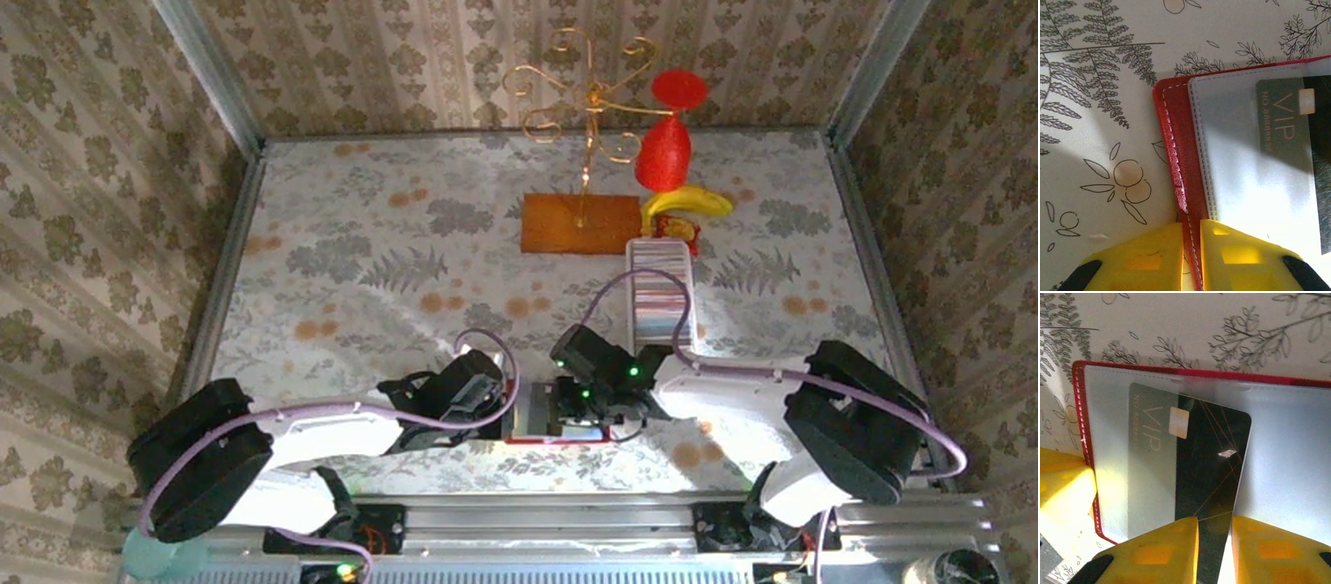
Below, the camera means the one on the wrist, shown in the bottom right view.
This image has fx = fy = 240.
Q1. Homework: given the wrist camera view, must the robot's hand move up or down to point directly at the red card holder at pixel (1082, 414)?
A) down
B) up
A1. B) up

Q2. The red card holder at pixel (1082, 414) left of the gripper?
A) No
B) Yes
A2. B) Yes

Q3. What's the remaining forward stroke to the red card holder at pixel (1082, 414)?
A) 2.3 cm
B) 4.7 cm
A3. B) 4.7 cm

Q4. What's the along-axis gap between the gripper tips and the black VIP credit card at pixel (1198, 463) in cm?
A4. 1.7 cm.

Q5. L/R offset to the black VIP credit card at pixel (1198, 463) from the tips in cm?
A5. Left: 0.7 cm.

